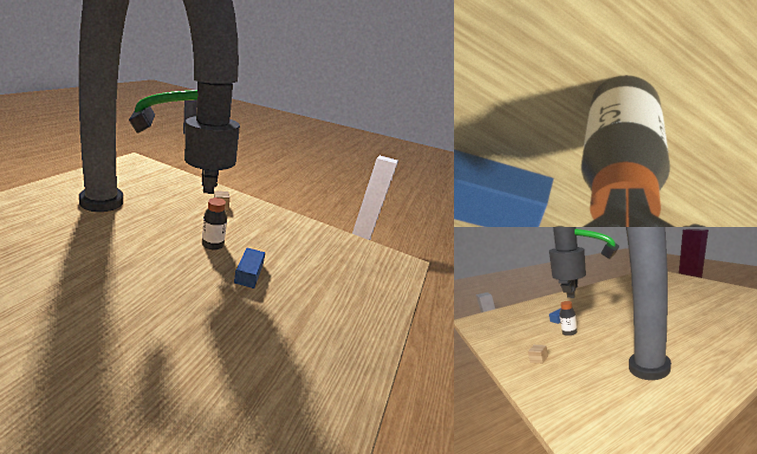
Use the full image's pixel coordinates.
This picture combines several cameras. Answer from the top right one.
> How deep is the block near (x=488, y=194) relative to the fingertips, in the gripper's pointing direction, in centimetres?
roughly 7.8 cm
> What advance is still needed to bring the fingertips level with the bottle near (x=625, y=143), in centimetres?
roughly 3.8 cm
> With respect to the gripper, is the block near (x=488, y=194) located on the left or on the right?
left
